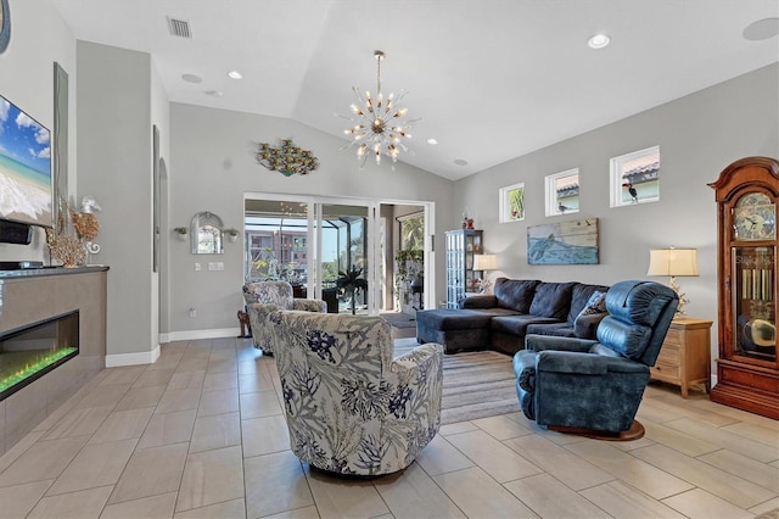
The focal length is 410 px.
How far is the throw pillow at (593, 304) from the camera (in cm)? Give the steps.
Opposite edges: (575, 317), (606, 310)
Actual size ≈ 31.0 cm
Apparent size = √((606 - 575)² + (317 - 310)²) = 32 px
Depth = focal length × actual size / apparent size = 410 × 31.0 / 32 = 397.2 cm
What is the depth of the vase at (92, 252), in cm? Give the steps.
Opposite edges: (93, 241), (93, 265)
Actual size ≈ 26.3 cm
Apparent size = 265 - 241 = 24 px
Depth = focal length × actual size / apparent size = 410 × 26.3 / 24 = 449.3 cm
